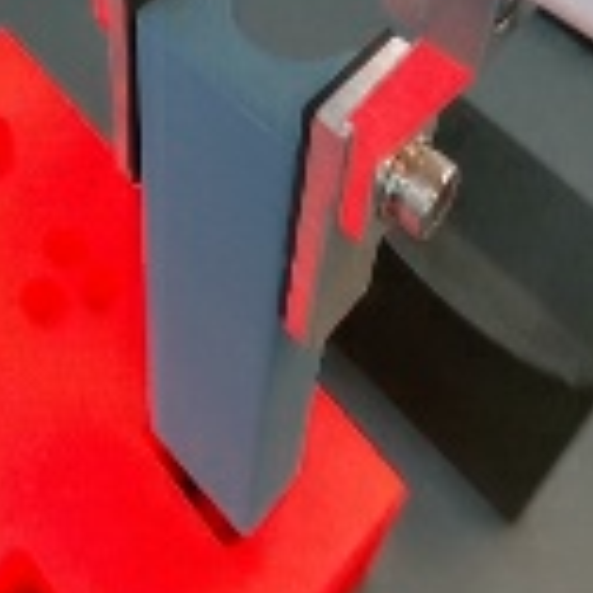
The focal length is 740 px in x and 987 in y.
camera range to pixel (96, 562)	8.3in
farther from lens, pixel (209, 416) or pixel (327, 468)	Pixel (327, 468)
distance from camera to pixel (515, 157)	13.9in
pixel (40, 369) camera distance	9.4in
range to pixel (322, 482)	9.3in
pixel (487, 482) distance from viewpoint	11.7in
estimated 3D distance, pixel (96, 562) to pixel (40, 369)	2.2in
